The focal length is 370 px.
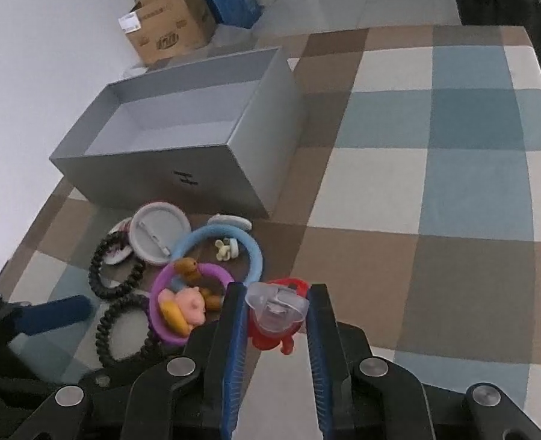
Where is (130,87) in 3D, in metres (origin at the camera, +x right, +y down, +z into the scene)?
(-0.127, -0.117, 0.302)

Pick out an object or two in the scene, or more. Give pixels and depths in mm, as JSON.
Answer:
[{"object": "checked tablecloth", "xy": [437, 201], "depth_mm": 190}]

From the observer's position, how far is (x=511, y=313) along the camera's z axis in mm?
140

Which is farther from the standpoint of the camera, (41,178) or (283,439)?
(41,178)

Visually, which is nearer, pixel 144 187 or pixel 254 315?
pixel 254 315

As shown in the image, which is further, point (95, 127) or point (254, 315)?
point (95, 127)

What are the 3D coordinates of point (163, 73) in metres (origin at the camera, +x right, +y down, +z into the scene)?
(-0.088, -0.119, 0.278)

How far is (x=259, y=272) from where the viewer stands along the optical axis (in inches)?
7.91

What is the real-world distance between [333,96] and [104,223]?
21.1 cm

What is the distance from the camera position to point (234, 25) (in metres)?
1.302

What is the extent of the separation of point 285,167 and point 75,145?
0.604 ft

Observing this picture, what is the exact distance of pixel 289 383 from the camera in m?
0.163

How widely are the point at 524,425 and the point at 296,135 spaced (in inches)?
9.02

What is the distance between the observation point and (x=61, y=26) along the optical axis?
93.5cm

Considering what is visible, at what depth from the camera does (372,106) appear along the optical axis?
25.3 cm

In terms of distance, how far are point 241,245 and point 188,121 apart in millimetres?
150

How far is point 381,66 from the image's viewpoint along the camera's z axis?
11.00 inches

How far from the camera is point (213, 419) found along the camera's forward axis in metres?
0.067
